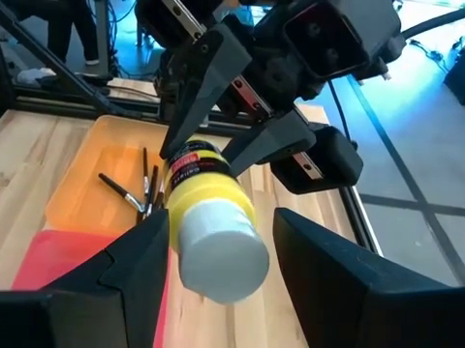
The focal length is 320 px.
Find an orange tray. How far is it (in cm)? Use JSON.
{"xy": [88, 209], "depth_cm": 53.5}
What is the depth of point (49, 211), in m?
0.48
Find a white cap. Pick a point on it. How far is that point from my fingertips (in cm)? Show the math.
Where the fingertips would meet: at (228, 225), depth ≈ 10.9 cm
White cap: at (224, 252), depth ≈ 8.9 cm
Ahead = object depth - fingertip depth = 8.9 - 10.9 = -2.0 cm
Right of the fingertips ≈ -0.3 cm
Down from the fingertips ≈ 0.4 cm
Straight-line distance = √(ahead² + right² + down²) = √((-2.0)² + (-0.3)² + 0.4²) = 2.1 cm
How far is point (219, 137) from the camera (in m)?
0.72
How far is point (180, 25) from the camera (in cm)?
20.9
